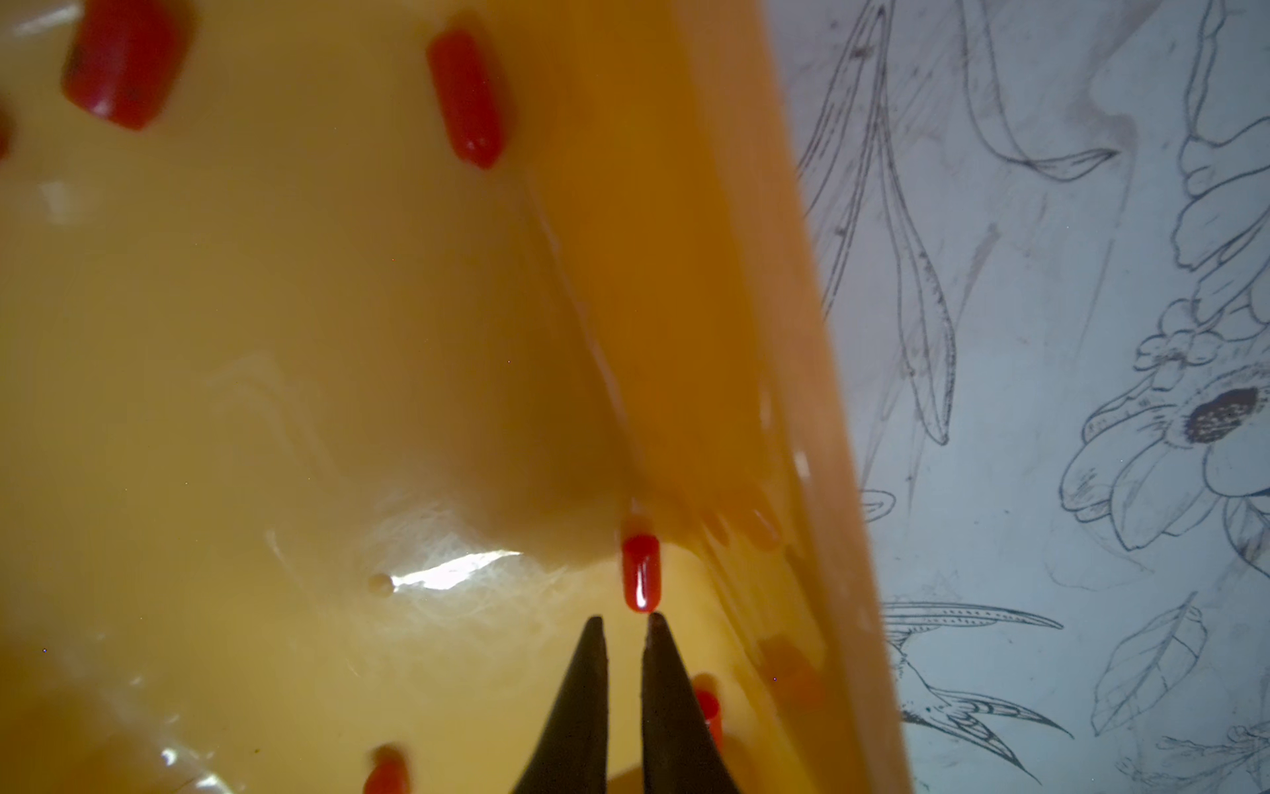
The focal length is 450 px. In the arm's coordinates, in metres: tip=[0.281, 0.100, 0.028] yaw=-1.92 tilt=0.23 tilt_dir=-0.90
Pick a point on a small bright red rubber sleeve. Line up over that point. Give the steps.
Small bright red rubber sleeve: pixel (640, 574)
Going straight down, the gripper lands at: (617, 587)
Gap right in the picture ≈ 0.006 m
Gap up in the picture ≈ 0.004 m
Picture right, in the arm's axes = (cos(yaw), sin(yaw)) = (cos(-1.92), sin(-1.92)) = (-0.342, -0.940)
Picture up, in the arm's axes = (-sin(yaw), cos(yaw)) = (0.940, -0.342)
Move = gap right × picture right + gap up × picture up = 0.006 × (-0.342, -0.940) + 0.004 × (0.940, -0.342) = (0.002, -0.007) m
New position = tip + move = (0.281, 0.100) + (0.002, -0.007) = (0.283, 0.093) m
Distance to move = √(0.002² + (-0.007)²) = 0.007 m
Lined up already (within 0.02 m)? 0.007 < 0.02, so yes
